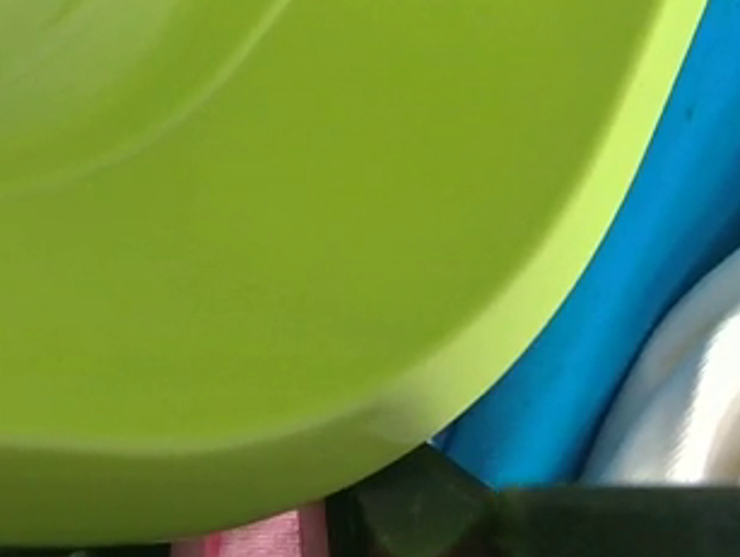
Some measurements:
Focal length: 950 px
For this image, determine the depth of pixel <56, 112>. Use millimetres.
About 137 millimetres.
Where along the depth axis is pixel <331, 71>, counting from the camera (millimetres)?
About 129 millimetres.
Which object lies further away from the lens, pixel <671, 3> or pixel <42, 68>?
Pixel <42, 68>.
Estimate how far pixel <331, 71> lies from pixel <56, 112> in the physical scene. Use millimetres.
About 43 millimetres.
